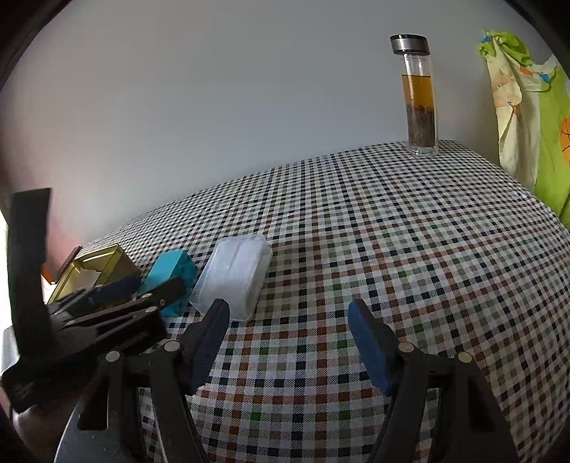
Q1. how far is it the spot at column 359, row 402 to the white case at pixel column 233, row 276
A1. 13.3 cm

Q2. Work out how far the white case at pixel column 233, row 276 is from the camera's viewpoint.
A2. 17.4 cm

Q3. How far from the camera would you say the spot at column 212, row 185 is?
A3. 41.5 cm

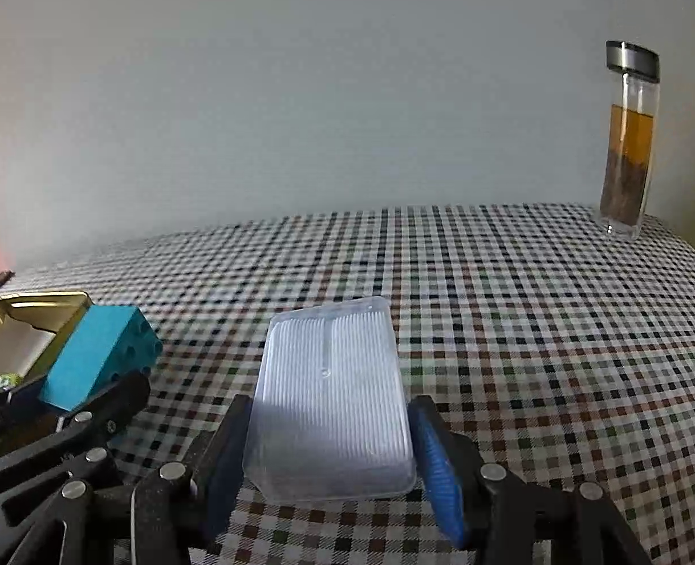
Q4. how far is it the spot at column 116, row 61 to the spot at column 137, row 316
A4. 36.5 cm

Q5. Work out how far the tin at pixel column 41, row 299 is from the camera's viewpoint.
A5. 22.0 cm

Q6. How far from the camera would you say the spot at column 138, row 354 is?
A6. 14.4 cm

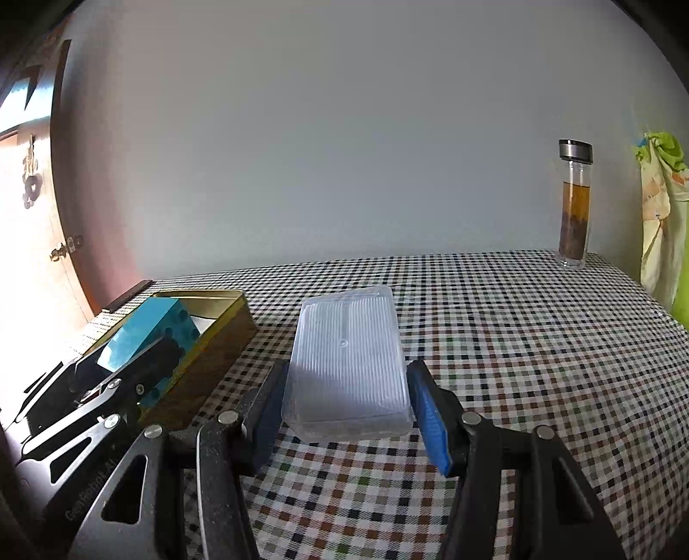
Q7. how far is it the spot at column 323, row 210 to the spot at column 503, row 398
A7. 39.8 cm

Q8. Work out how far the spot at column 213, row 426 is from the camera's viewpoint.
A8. 6.6 cm

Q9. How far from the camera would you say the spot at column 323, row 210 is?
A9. 45.9 cm

